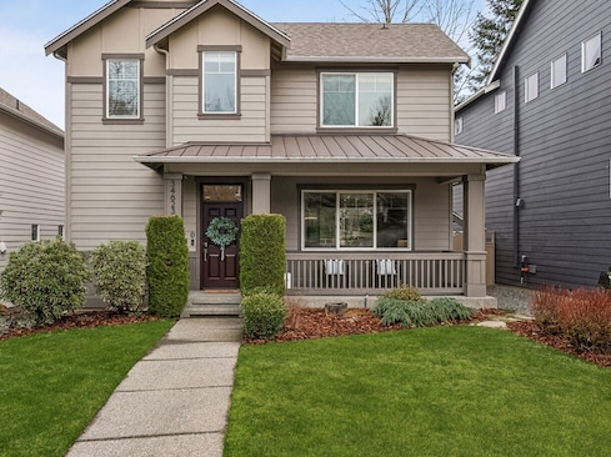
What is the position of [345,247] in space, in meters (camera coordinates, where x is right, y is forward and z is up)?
(0.98, 11.60, -0.49)

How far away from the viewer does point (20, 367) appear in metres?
5.68

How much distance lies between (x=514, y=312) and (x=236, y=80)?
25.7 ft

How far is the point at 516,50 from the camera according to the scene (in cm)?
1603

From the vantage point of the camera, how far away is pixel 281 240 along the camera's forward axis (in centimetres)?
899

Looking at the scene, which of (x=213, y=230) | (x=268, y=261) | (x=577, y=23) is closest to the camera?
(x=268, y=261)

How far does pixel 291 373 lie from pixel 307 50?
895 cm

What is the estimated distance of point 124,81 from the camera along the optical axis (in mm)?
11075

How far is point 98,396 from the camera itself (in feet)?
15.7

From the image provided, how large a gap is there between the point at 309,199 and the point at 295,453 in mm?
8508

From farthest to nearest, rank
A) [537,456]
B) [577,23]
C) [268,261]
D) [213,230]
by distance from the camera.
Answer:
[577,23] > [213,230] > [268,261] > [537,456]

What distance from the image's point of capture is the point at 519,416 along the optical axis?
14.1ft

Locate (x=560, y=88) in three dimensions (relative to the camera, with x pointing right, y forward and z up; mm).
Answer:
(7066, 13512, 3897)

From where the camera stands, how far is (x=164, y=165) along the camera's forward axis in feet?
32.0

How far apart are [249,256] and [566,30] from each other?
11087mm

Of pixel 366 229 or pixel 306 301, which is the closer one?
pixel 306 301

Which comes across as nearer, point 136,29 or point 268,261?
point 268,261

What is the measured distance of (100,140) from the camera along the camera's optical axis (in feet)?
35.8

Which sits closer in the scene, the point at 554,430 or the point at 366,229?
the point at 554,430

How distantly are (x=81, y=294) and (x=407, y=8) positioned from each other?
19.3 meters

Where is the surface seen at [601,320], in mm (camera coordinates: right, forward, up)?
(3889, 6315, -1217)

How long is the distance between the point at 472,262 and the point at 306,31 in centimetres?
781

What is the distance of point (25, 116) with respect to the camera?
12850mm
